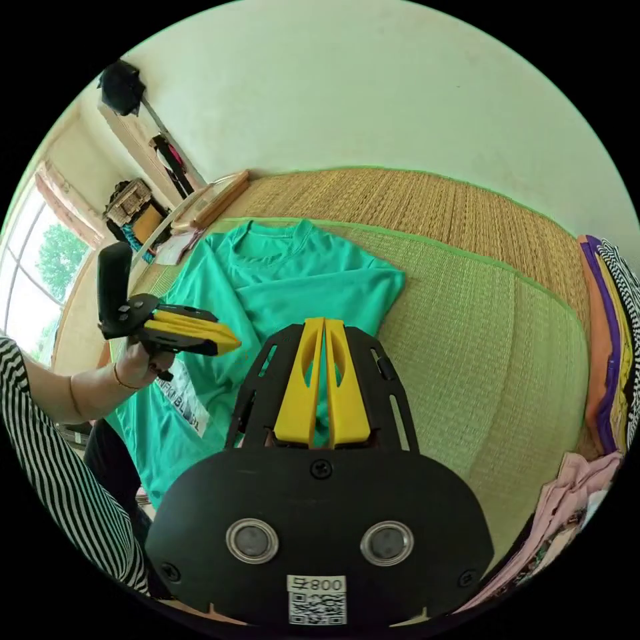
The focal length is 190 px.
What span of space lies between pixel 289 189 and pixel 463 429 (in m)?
0.638

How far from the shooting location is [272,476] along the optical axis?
41mm

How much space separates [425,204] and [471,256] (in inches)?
5.85

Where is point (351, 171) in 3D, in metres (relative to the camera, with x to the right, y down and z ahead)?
(0.081, -0.424, 0.405)

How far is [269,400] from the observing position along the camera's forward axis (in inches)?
2.72

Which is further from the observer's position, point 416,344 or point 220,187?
point 220,187

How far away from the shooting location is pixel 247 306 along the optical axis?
0.968 ft

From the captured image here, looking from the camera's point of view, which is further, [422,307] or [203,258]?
[203,258]

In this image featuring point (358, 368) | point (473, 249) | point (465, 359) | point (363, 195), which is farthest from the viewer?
point (363, 195)

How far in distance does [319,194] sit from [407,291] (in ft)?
1.123

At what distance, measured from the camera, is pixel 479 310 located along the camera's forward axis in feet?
0.616

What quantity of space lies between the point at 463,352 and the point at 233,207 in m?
0.738

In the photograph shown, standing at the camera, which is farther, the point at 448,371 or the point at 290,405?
the point at 448,371

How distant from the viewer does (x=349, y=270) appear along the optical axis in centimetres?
26.7

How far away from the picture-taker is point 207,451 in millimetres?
208

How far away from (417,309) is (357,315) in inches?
3.06

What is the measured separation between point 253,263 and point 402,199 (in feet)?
1.077

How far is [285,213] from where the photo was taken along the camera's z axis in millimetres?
401

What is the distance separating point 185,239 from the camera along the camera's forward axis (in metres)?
0.541

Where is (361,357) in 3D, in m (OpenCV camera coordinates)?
(0.019, 0.016, 0.090)

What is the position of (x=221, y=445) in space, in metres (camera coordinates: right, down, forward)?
(-0.141, 0.169, 0.207)

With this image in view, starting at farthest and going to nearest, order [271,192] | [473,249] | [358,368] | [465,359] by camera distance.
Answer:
[271,192], [473,249], [465,359], [358,368]

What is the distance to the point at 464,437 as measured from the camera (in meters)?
0.141
